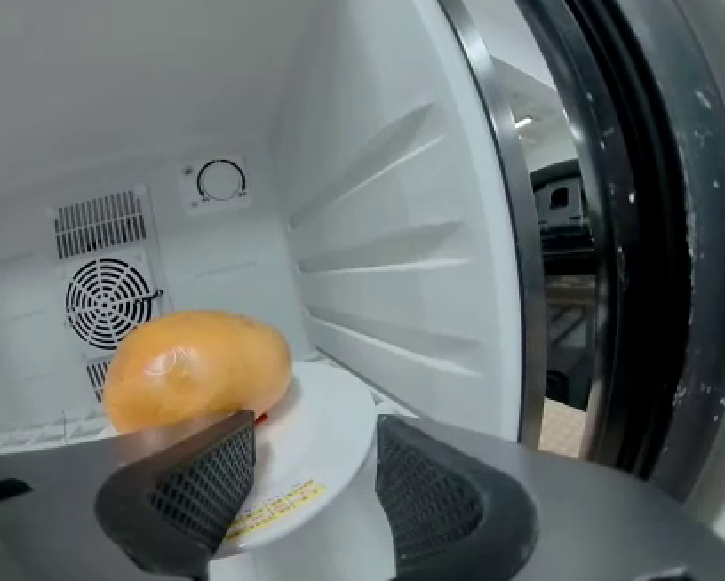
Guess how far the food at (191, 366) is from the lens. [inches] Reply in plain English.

Maybe 4 inches.

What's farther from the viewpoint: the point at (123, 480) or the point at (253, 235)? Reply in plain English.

It's the point at (253, 235).

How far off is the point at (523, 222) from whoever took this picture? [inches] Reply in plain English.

The depth is 3 inches.

